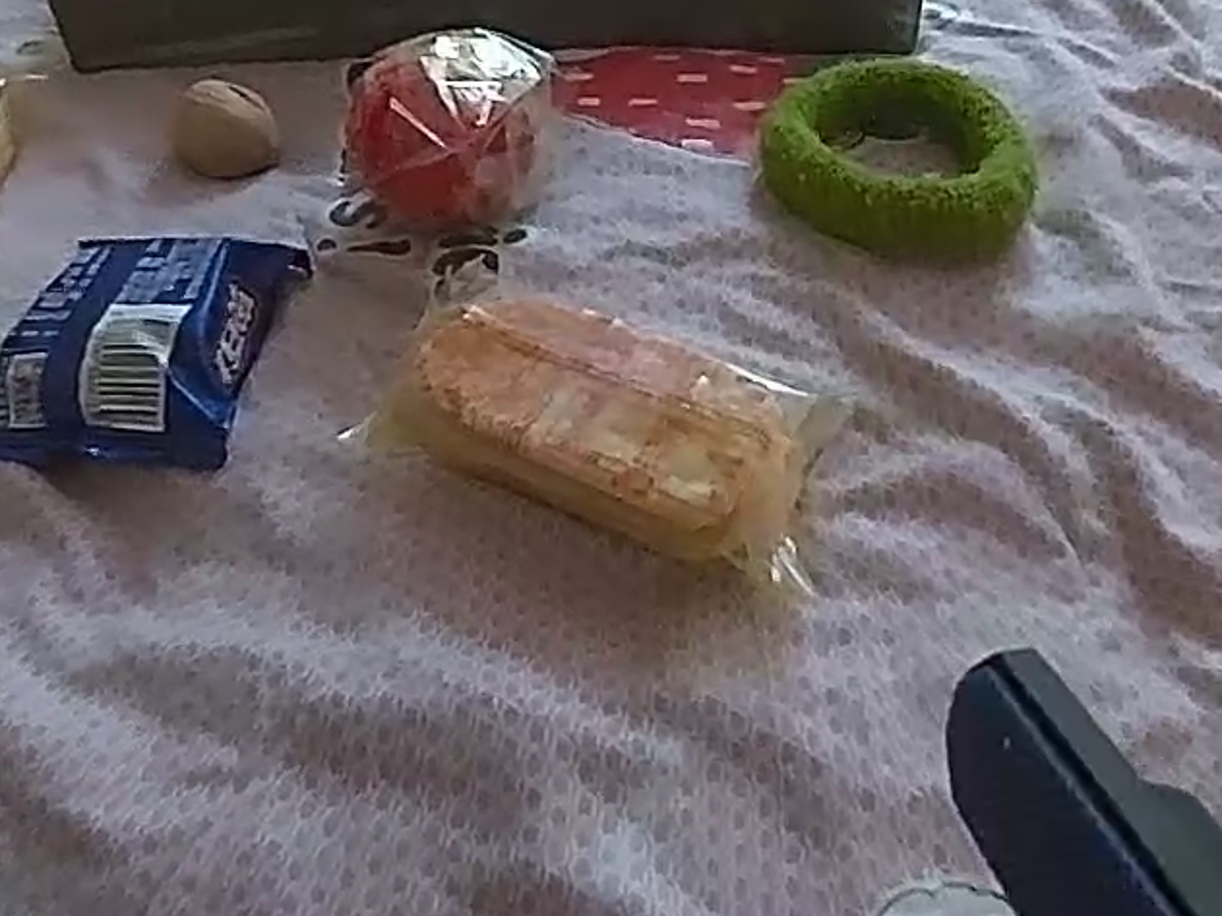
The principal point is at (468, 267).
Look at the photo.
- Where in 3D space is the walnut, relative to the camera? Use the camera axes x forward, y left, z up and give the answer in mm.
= (354, 73, 59)
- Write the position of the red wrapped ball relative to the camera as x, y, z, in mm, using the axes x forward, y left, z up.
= (283, 3, 45)
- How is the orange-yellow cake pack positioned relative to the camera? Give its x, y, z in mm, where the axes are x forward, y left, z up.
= (229, -27, -21)
